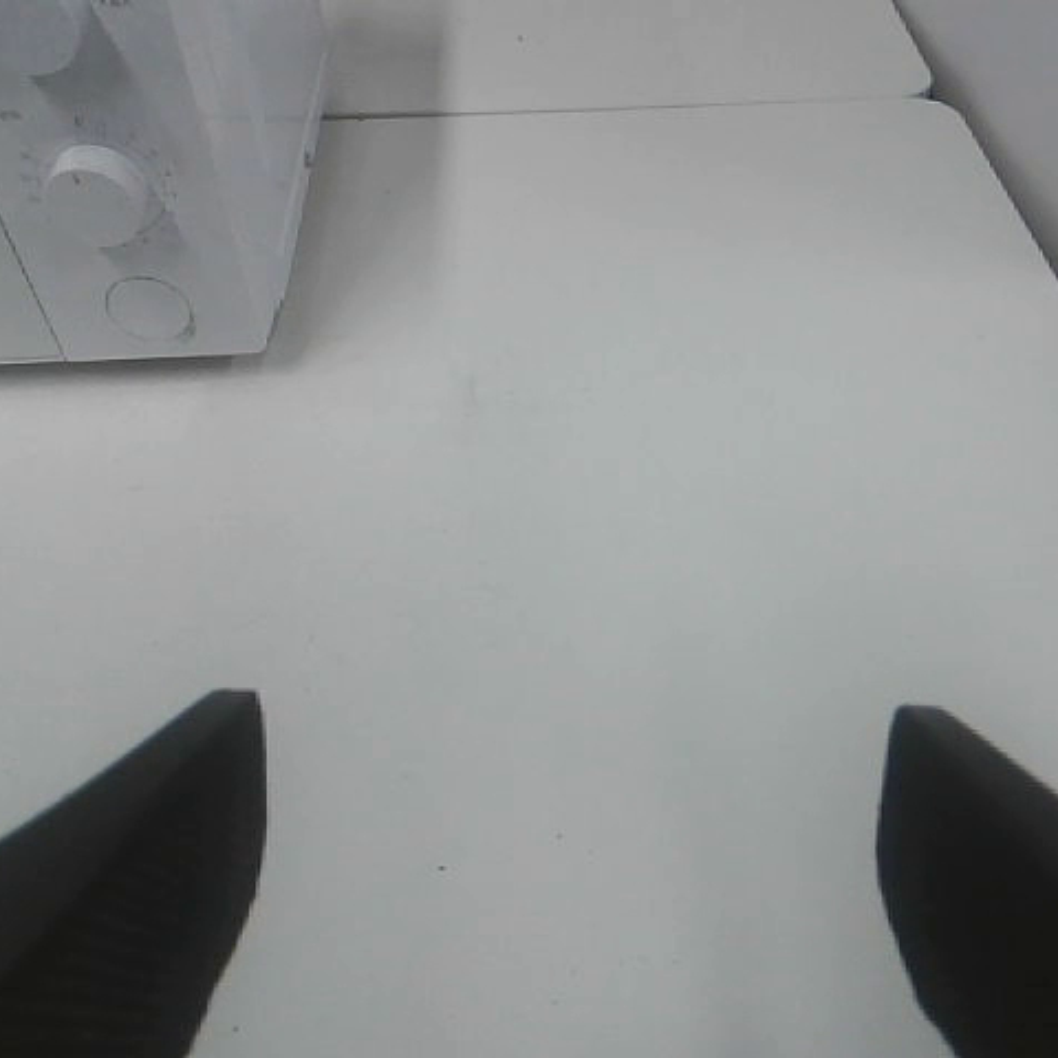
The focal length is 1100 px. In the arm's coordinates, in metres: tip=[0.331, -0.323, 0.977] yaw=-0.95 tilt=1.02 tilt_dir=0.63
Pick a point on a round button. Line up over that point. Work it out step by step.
Round button: at (150, 309)
Where the gripper would land: below the picture
Offset right in the picture ≈ -0.187 m
Offset up in the picture ≈ 0.316 m
Picture right, in the arm's axes = (cos(yaw), sin(yaw)) = (cos(-0.95), sin(-0.95)) = (0.582, -0.813)
Picture up, in the arm's axes = (-sin(yaw), cos(yaw)) = (0.813, 0.582)
Move = offset right × picture right + offset up × picture up = -0.187 × (0.582, -0.813) + 0.316 × (0.813, 0.582) = (0.148, 0.336) m
Goal = tip + move = (0.331, -0.323) + (0.148, 0.336) = (0.479, 0.013) m
Length of the move = √(0.148² + 0.336²) = 0.367 m
Already lined up (within 0.02 m)? 0.367 ≥ 0.02, so no
